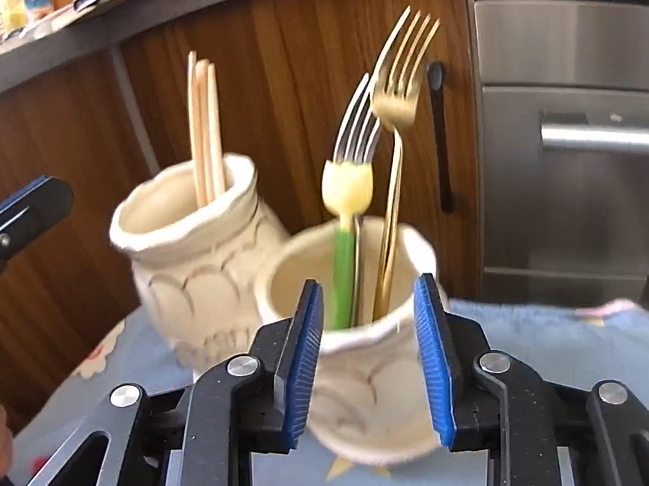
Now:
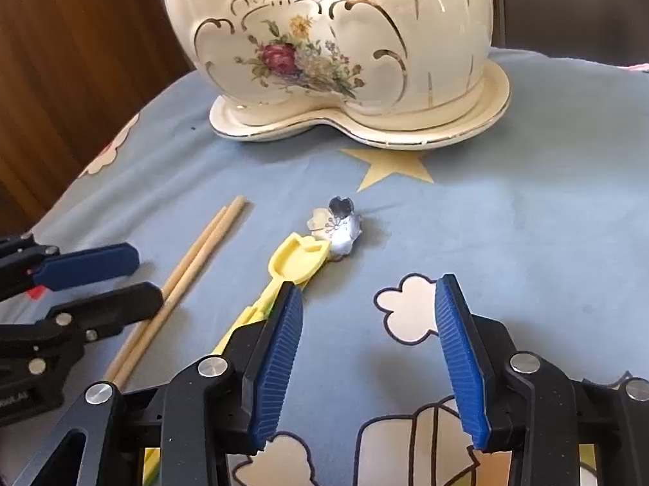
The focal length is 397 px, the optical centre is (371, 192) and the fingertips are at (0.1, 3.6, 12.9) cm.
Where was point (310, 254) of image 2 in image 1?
out of view
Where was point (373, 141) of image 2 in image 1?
[339, 450]
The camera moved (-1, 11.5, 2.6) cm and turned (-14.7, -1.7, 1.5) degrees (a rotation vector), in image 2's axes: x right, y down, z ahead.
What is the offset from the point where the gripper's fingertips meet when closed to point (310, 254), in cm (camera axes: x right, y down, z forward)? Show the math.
Same point in image 1: out of view, so can't triangulate
Estimated depth ≈ 16.5 cm
Right of the camera = (x - centre x) * depth / focal length = (310 - 371) * 16.5 / 397 = -2.5 cm
Down from the camera = (y - centre y) * depth / focal length = (254 - 192) * 16.5 / 397 = 2.6 cm
From the fingertips = (right, down, depth) - fingertips = (-2.5, 2.6, 16.5) - (0.1, 3.6, 12.9) = (-2.6, -1.0, 3.6) cm
Between the fingers? no
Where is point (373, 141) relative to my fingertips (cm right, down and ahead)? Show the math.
Same point in image 1: (339, 450)
Lens distortion: too large to triangulate
Estimated depth ≈ 18.6 cm
Right of the camera = (x - centre x) * depth / focal length = (373 - 371) * 18.6 / 397 = 0.1 cm
Down from the camera = (y - centre y) * depth / focal length = (141 - 192) * 18.6 / 397 = -2.4 cm
From the fingertips = (right, down, depth) - fingertips = (0.1, -2.4, 18.6) - (0.1, 3.6, 12.9) = (0.0, -6.0, 5.7) cm
Between the fingers? no
